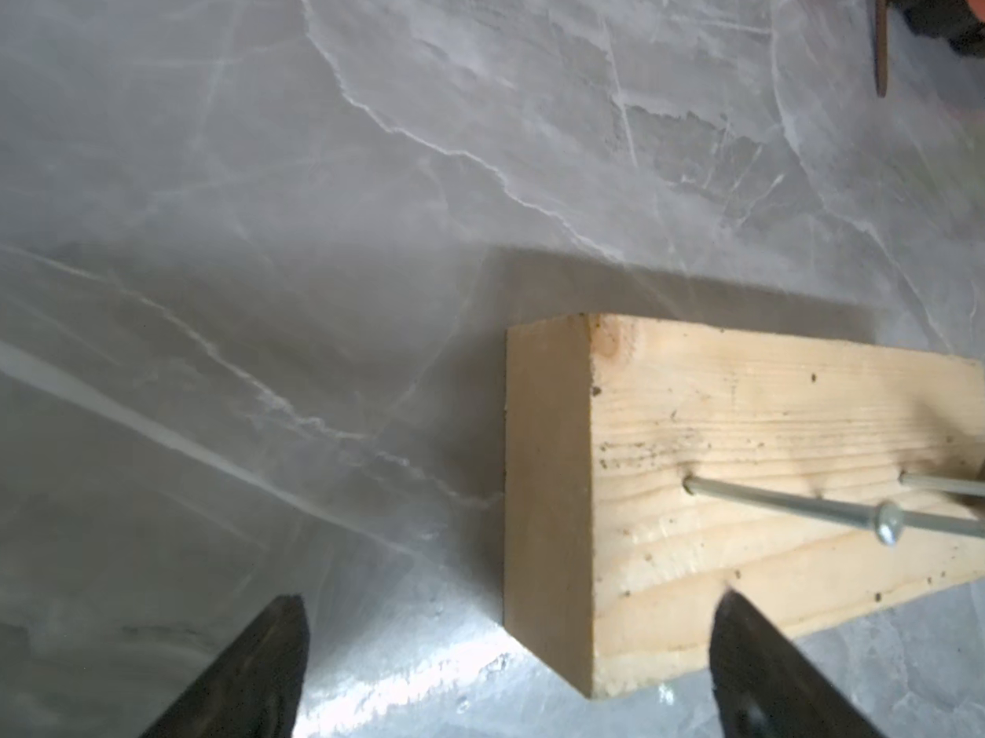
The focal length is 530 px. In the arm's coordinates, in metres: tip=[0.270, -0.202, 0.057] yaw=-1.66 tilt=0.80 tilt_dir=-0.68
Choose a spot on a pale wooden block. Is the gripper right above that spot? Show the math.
Pale wooden block: at (638, 401)
Spot straight below the gripper: (416, 568)
Offset right in the image: about 0.040 m
Offset up in the image: about 0.039 m
Image right, in the arm's axes = (cos(yaw), sin(yaw)) = (cos(-1.66), sin(-1.66)) = (-0.089, -0.996)
Image up, in the arm's axes = (-sin(yaw), cos(yaw)) = (0.996, -0.089)
Move = offset right * image right + offset up * image up = 0.040 * (-0.089, -0.996) + 0.039 * (0.996, -0.089) = (0.035, -0.043) m
New position = tip + move = (0.270, -0.202) + (0.035, -0.043) = (0.305, -0.245) m
Length of the move = sqrt(0.035^2 + (-0.043)^2) = 0.055 m
Lined up (within 0.02 m)? 0.055 >= 0.02, so no
